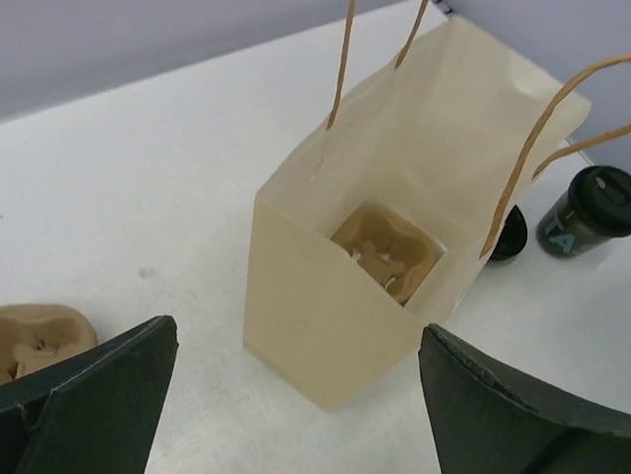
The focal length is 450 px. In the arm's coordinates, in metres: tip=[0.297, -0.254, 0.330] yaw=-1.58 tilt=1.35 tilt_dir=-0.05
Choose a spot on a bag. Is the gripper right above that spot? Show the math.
Bag: pixel (433, 147)
Where the gripper would land: (251, 438)
Offset right in the image ≈ 0.133 m
Offset up in the image ≈ 0.227 m
Image right, in the arm's axes = (cos(yaw), sin(yaw)) = (cos(-1.58), sin(-1.58)) = (-0.009, -1.000)
Image up, in the arm's axes = (-sin(yaw), cos(yaw)) = (1.000, -0.009)
Move = offset right × image right + offset up × image up = 0.133 × (-0.009, -1.000) + 0.227 × (1.000, -0.009) = (0.226, -0.135) m
Goal = tip + move = (0.297, -0.254) + (0.226, -0.135) = (0.523, -0.389) m
Distance to move = √(0.226² + (-0.135)²) = 0.263 m
Lined up (within 0.02 m)? 0.263 ≥ 0.02, so no
